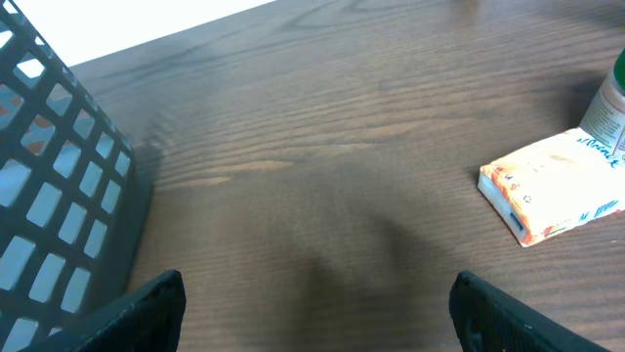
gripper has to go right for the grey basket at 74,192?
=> no
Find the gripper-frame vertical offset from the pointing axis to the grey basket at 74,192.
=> down: 29 millimeters
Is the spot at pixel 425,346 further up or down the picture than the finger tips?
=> down
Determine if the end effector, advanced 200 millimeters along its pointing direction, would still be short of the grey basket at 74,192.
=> no
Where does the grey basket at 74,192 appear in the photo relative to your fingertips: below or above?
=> above
